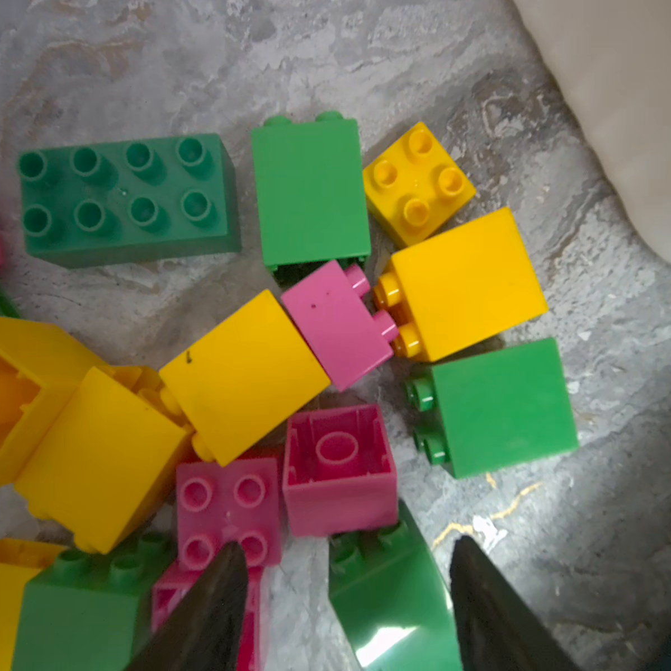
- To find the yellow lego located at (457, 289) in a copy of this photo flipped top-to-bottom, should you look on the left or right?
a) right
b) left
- a) right
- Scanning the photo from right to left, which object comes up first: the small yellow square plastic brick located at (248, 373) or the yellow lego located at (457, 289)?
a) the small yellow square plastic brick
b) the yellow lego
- b) the yellow lego
